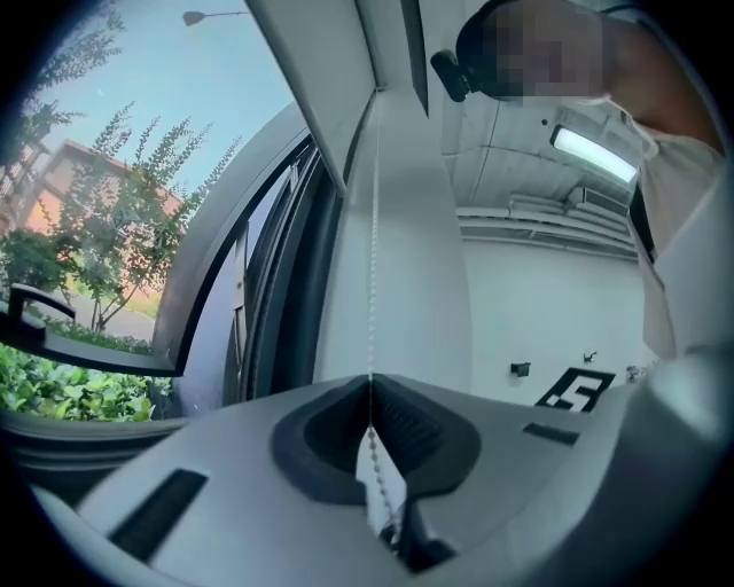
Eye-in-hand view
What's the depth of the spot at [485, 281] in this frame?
Roughly 1711 millimeters.

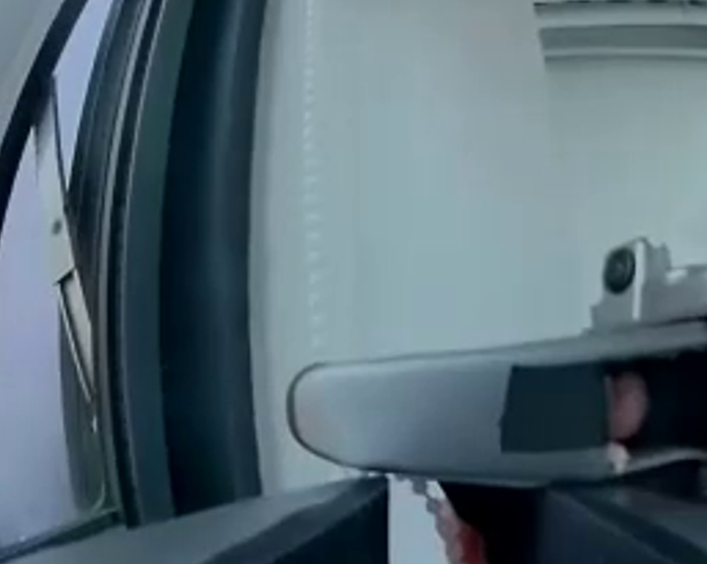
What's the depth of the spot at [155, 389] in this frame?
Roughly 263 millimeters.

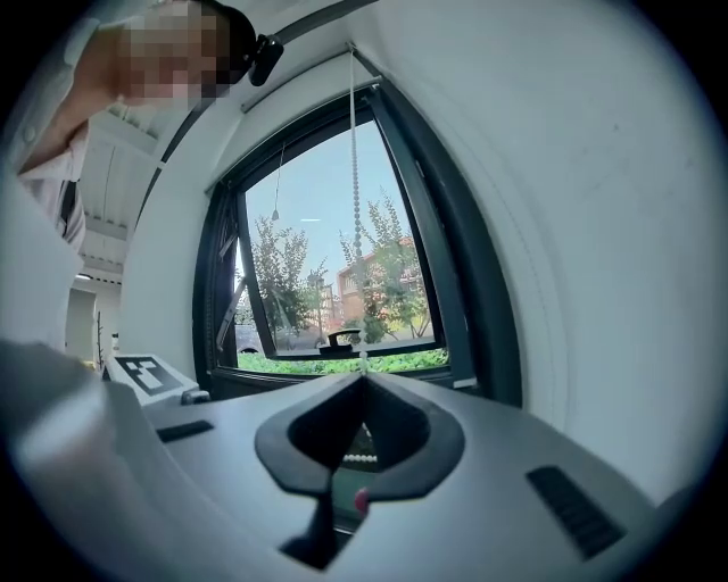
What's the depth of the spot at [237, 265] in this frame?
Roughly 616 millimeters.

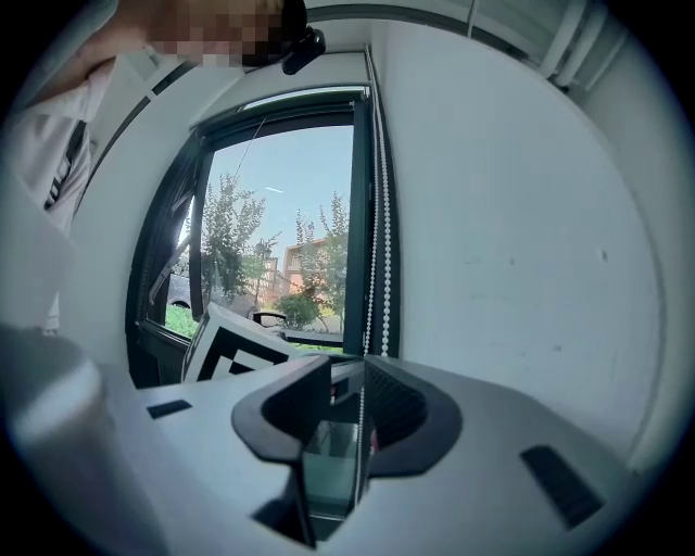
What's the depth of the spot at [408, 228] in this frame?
Roughly 209 millimeters.

